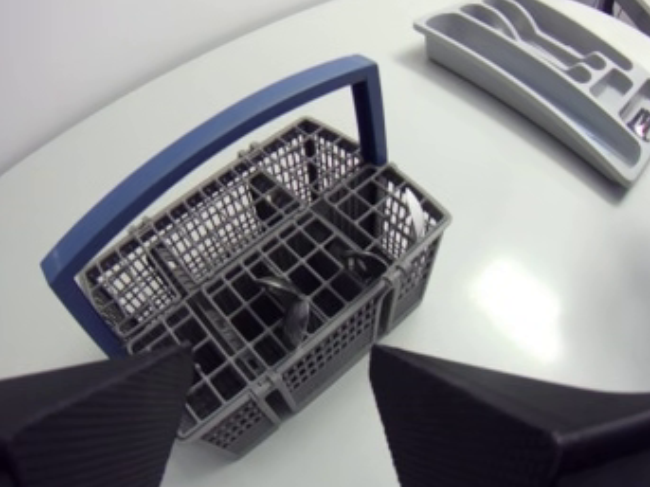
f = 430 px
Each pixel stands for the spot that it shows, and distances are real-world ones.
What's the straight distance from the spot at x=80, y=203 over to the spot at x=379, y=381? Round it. 0.49 m
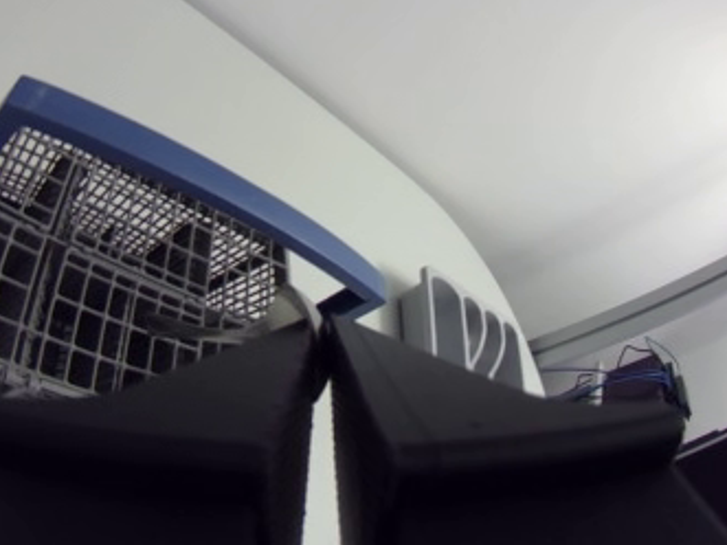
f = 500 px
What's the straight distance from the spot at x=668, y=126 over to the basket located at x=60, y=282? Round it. 0.96 m
